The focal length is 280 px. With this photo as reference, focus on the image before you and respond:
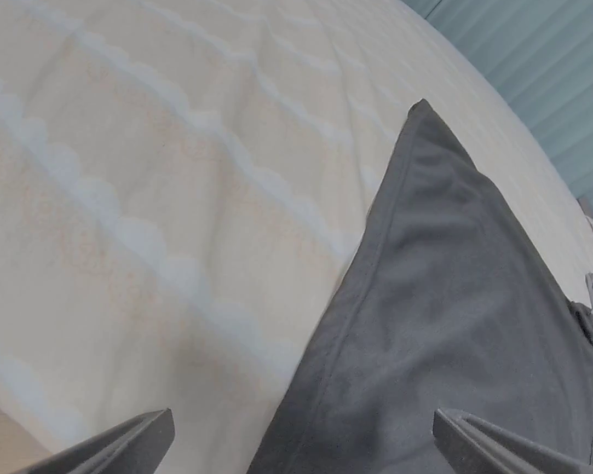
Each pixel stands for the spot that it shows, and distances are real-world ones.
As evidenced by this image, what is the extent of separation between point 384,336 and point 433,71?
0.554 metres

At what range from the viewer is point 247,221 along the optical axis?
5.62 inches

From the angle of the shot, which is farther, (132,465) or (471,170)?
(471,170)

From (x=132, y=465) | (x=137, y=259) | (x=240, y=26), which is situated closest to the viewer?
(x=132, y=465)

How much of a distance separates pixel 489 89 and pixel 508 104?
1.947ft

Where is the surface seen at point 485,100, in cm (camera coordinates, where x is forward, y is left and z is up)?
(65.6, -50.4, 38.4)

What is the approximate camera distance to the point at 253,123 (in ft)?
0.586

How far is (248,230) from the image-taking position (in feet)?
0.461

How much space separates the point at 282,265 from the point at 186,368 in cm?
6.6

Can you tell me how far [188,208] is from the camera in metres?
0.129

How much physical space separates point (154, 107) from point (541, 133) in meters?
1.797

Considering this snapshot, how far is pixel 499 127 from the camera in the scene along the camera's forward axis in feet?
1.879

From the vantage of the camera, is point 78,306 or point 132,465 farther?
point 78,306

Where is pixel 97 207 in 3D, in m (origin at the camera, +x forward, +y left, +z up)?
(0.109, 0.086, 0.015)

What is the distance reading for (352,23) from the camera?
0.397 m

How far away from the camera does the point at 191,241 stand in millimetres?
123

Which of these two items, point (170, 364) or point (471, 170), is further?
point (471, 170)

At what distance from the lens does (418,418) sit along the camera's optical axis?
0.122 metres

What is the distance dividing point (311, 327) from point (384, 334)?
4.0 cm

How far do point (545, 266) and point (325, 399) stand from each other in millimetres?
403

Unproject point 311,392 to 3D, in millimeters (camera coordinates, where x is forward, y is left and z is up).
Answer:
(111, -7, -67)

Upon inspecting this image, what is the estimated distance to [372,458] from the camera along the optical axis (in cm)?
10.3

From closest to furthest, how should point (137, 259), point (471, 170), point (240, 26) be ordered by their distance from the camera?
point (137, 259) → point (240, 26) → point (471, 170)
